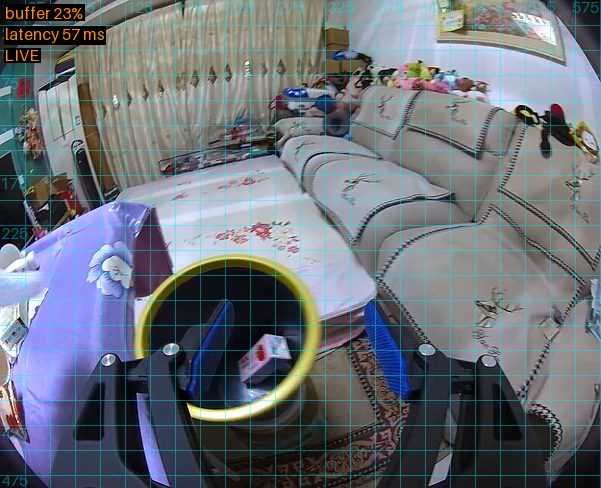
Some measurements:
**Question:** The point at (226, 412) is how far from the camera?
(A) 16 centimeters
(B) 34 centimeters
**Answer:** (A) 16 centimeters

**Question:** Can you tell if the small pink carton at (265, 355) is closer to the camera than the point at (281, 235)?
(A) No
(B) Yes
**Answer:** (B) Yes

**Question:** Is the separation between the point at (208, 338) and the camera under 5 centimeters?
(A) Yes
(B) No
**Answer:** (B) No

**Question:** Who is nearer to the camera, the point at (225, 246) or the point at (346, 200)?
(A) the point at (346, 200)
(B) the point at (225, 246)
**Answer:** (A) the point at (346, 200)

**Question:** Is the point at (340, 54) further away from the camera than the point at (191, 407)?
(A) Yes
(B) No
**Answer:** (A) Yes

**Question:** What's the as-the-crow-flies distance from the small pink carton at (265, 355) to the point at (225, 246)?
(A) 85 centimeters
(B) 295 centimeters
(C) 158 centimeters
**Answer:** (A) 85 centimeters

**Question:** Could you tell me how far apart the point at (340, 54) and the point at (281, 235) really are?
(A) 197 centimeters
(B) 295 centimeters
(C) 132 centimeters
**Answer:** (A) 197 centimeters

